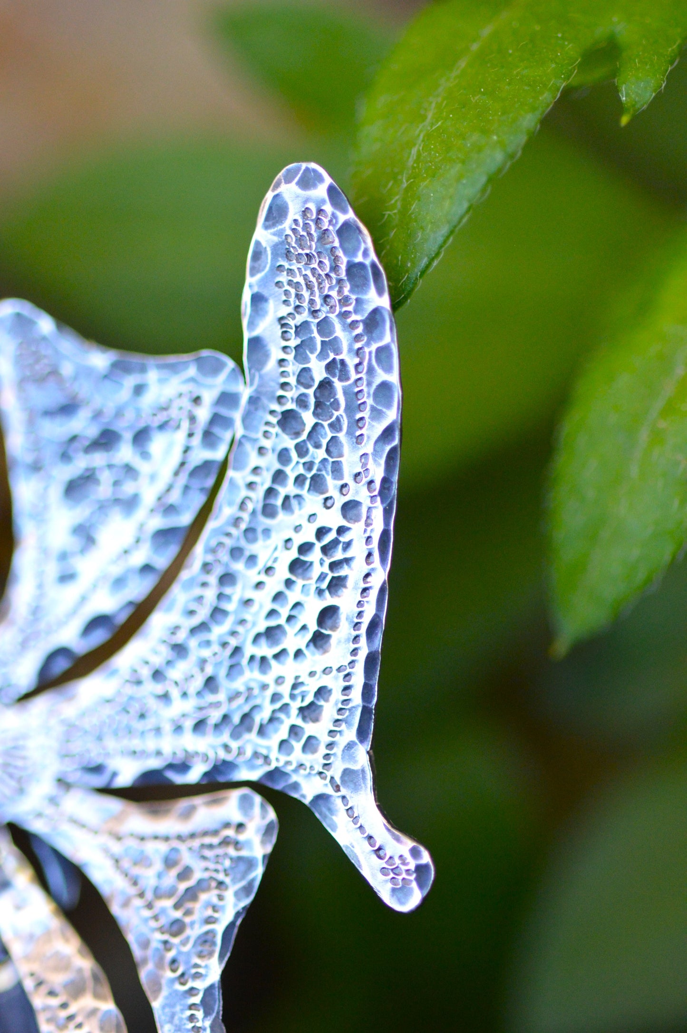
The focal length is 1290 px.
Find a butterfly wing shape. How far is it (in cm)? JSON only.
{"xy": [277, 562], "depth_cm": 8.7}
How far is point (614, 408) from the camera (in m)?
0.108
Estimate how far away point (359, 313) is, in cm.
8.3
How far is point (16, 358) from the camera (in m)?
0.092
